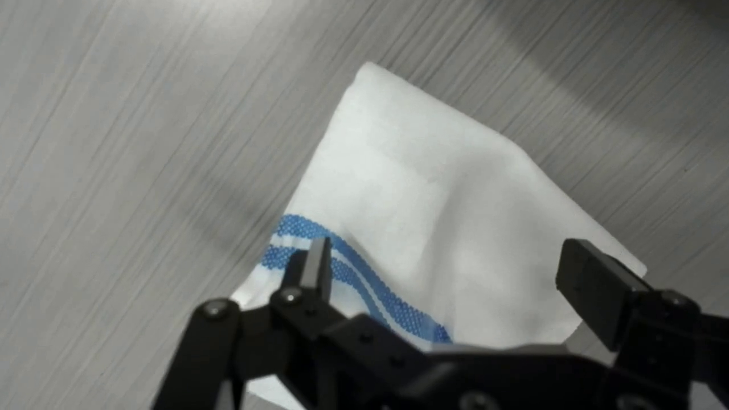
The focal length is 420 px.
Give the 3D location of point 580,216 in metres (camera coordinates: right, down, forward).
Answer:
(0.095, 0.005, 0.185)

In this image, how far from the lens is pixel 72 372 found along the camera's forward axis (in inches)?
9.16

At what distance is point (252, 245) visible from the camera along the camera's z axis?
0.205m

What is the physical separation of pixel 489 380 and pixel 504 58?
13.5cm

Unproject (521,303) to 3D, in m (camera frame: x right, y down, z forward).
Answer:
(0.073, 0.045, 0.195)

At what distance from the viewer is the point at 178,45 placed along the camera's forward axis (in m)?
0.177

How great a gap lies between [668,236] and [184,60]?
23.3 cm

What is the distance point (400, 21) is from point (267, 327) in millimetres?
130

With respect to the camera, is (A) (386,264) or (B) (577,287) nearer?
(B) (577,287)

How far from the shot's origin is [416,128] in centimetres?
17.5

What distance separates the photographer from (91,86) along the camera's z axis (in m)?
0.184

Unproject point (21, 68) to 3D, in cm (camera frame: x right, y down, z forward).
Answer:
(-15.0, -6.0, 18.2)

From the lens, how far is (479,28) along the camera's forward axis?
0.562ft

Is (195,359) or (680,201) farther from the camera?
(680,201)

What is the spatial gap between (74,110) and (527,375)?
20.7cm

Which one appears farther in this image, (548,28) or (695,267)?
(695,267)

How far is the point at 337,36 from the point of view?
0.570ft

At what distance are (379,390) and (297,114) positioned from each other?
132 millimetres

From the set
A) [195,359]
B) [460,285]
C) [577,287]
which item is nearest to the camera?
[195,359]

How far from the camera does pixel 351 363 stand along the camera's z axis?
0.289 feet

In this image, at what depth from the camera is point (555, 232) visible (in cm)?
18.4

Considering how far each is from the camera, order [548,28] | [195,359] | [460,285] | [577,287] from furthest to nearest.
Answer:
[460,285], [548,28], [577,287], [195,359]

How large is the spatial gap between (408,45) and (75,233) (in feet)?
0.598
